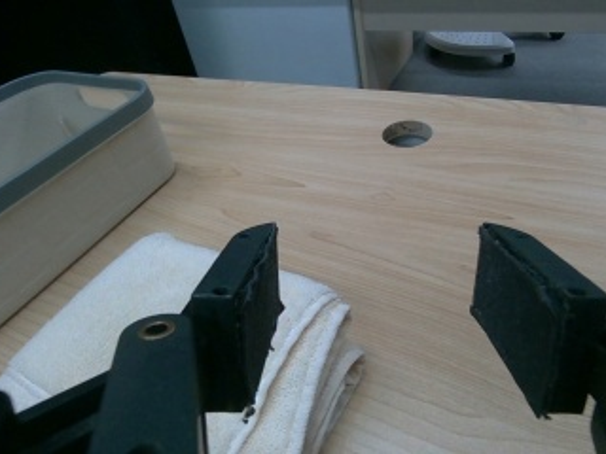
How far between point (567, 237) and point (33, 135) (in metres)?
0.528

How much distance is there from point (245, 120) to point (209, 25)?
4.212ft

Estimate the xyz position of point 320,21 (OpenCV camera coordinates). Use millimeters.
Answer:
(64, -706, 1407)

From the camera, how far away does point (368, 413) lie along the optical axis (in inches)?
8.42

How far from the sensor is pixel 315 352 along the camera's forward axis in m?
0.193

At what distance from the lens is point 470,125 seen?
0.388 metres

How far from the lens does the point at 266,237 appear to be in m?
0.095

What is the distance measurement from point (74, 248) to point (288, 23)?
1332 mm

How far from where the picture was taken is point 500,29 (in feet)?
3.901

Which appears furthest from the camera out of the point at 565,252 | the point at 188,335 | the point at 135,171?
the point at 135,171

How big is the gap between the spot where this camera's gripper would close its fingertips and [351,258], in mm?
187

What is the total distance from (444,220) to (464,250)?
0.111 ft

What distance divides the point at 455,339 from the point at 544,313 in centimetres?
17.8

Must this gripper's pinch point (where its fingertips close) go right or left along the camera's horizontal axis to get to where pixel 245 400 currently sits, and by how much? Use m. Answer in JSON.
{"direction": "left", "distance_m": 0.030}

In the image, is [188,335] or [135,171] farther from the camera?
[135,171]

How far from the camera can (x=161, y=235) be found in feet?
0.874

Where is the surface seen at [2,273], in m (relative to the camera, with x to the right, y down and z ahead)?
(-0.209, 0.032, 0.308)

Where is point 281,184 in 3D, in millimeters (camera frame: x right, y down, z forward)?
(-19, -39, 380)

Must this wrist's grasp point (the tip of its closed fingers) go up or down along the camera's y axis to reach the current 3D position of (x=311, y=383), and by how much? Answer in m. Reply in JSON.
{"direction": "down", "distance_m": 0.064}

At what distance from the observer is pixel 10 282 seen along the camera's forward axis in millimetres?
314

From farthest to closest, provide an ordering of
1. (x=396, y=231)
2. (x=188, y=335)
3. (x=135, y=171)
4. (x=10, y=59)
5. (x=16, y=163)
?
1. (x=10, y=59)
2. (x=16, y=163)
3. (x=135, y=171)
4. (x=396, y=231)
5. (x=188, y=335)

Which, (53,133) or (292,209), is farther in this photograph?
(53,133)

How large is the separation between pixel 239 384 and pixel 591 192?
0.322 m

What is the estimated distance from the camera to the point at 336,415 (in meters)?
0.211

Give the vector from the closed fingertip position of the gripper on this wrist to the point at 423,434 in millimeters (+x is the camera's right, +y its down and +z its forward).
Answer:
(41, 97, 89)

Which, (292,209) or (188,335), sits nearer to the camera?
(188,335)

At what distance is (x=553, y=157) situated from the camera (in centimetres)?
32.8
